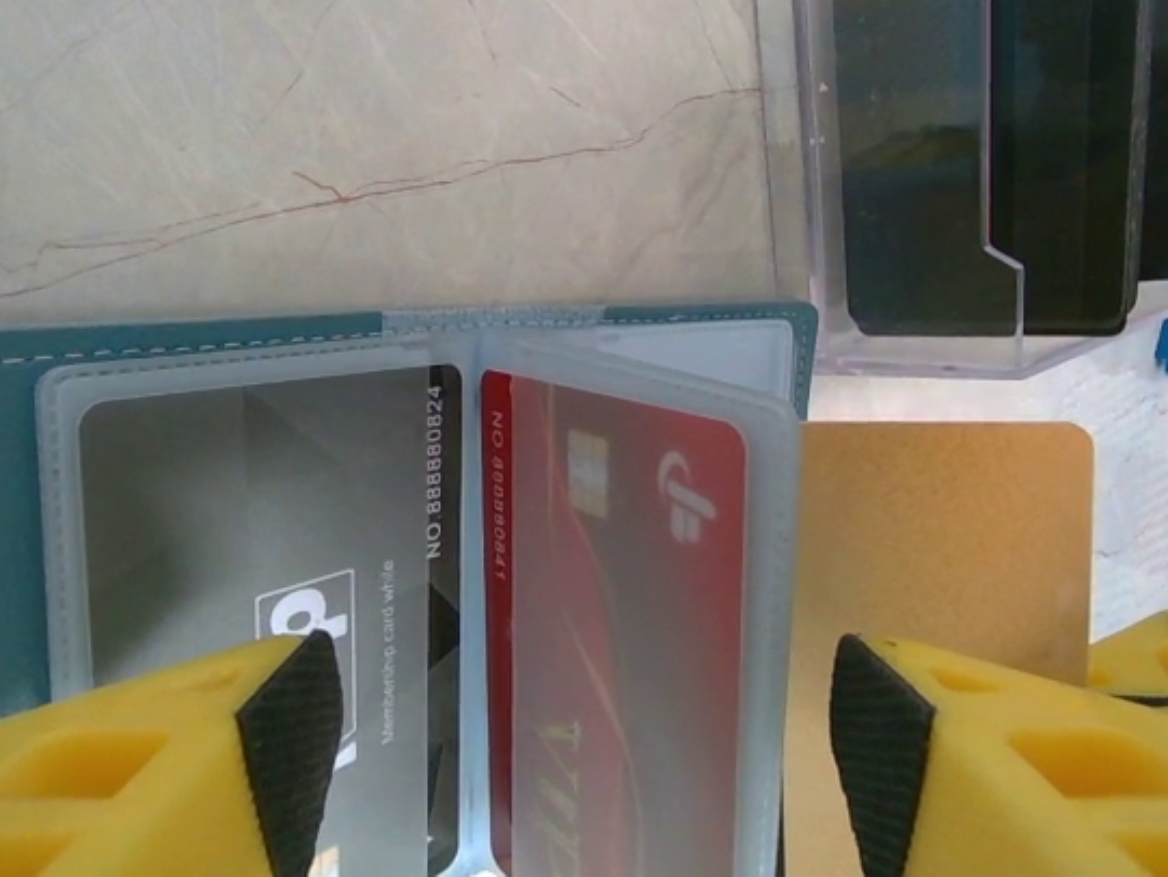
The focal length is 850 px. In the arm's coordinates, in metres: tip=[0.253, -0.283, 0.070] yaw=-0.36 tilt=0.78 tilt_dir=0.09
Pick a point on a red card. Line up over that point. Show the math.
Red card: pixel (614, 621)
Spot straight below the gripper: (386, 568)
Error right in the picture ≈ 0.014 m
Error up in the picture ≈ -0.001 m
Picture right, in the arm's axes = (cos(yaw), sin(yaw)) = (cos(-0.36), sin(-0.36)) = (0.936, -0.352)
Picture up, in the arm's axes = (-sin(yaw), cos(yaw)) = (0.352, 0.936)
Move = error right × picture right + error up × picture up = 0.014 × (0.936, -0.352) + (-0.001) × (0.352, 0.936) = (0.013, -0.006) m
Goal = tip + move = (0.253, -0.283) + (0.013, -0.006) = (0.266, -0.289) m
Length of the move = √(0.013² + (-0.006)²) = 0.014 m
Lined up to begin with (within 0.02 m)? 0.014 < 0.02, so yes
